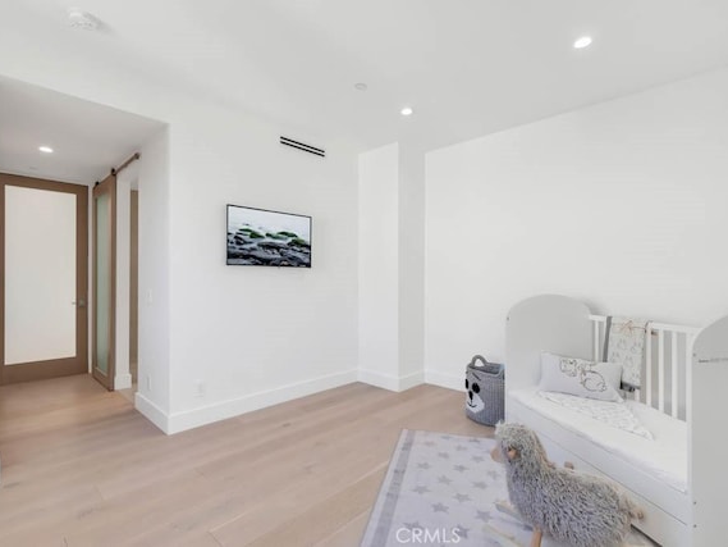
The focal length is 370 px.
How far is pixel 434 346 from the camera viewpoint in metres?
4.03

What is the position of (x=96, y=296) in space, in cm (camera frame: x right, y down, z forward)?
(-324, 28, 427)

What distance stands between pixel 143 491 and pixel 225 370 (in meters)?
1.12

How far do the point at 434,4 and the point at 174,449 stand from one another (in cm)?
313

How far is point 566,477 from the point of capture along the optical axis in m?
1.53

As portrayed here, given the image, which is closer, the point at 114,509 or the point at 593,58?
the point at 114,509

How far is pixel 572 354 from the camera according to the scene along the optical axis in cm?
282

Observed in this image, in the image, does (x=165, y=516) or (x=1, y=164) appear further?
(x=1, y=164)

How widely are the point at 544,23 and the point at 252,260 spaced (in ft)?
8.44

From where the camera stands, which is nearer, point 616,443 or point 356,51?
point 616,443

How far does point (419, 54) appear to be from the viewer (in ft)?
7.68

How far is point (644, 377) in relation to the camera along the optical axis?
2.66 metres

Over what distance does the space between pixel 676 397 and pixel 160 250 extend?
3.77 metres

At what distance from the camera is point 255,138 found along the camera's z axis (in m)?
3.20

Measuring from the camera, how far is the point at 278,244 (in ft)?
10.9

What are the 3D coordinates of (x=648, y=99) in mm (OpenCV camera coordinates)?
(2087, -1285, 2808)

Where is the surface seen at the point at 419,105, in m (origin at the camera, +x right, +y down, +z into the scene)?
(0.44, -1.38, 3.04)

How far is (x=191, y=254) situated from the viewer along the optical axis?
2.82 metres

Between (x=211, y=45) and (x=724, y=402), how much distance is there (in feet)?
10.2

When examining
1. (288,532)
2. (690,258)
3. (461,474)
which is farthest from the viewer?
(690,258)

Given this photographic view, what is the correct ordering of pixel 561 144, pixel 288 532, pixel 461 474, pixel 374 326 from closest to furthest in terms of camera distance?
pixel 288 532, pixel 461 474, pixel 561 144, pixel 374 326

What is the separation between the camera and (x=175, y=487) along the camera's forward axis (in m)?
2.00

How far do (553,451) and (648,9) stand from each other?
2.45m
